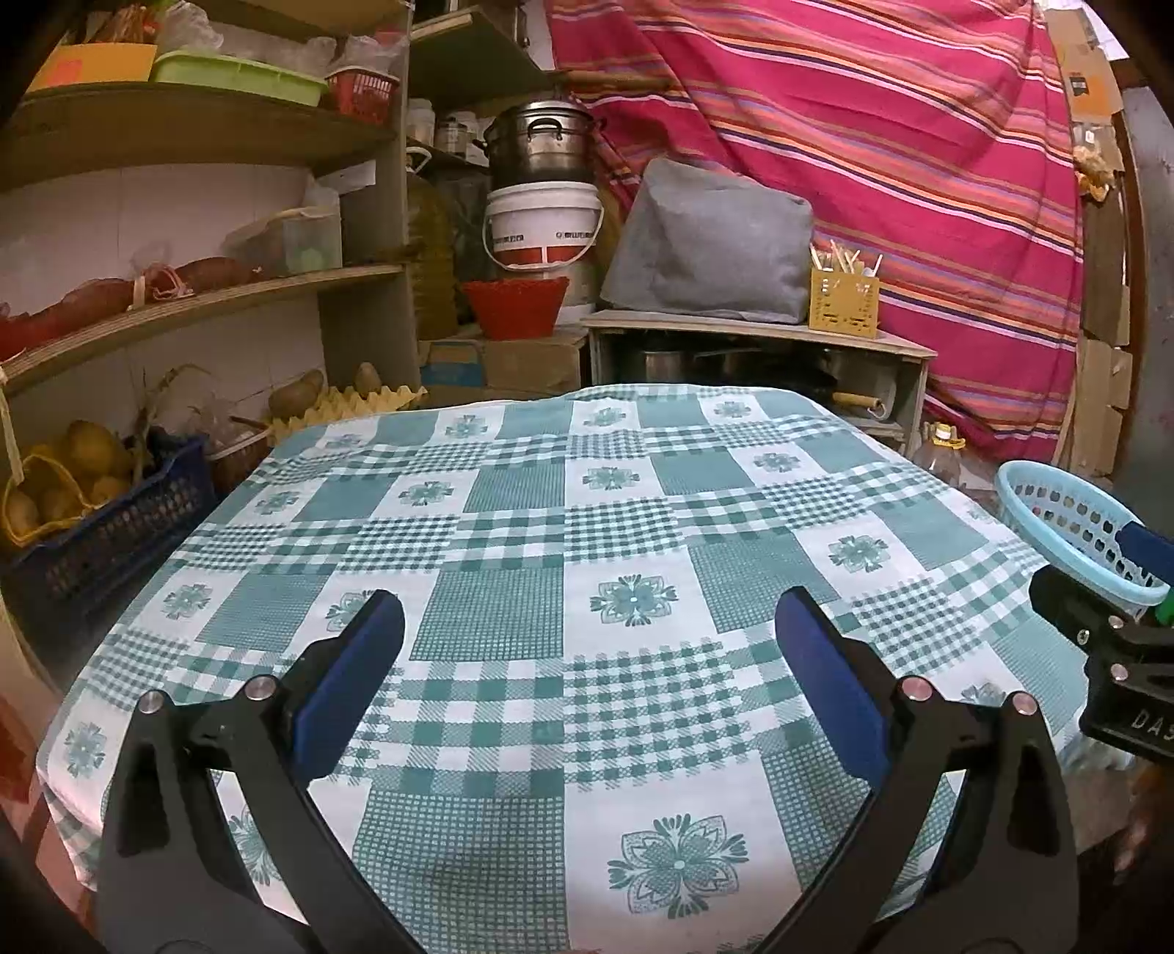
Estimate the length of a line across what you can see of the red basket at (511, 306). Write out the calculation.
True size ≈ 18.5 cm
Opposite edges: (473, 311), (561, 305)
Size in pixels = √((561 − 473)² + (311 − 305)²) = 88 px
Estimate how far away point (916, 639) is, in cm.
18.5
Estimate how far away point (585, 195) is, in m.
0.989
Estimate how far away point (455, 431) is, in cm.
51.1
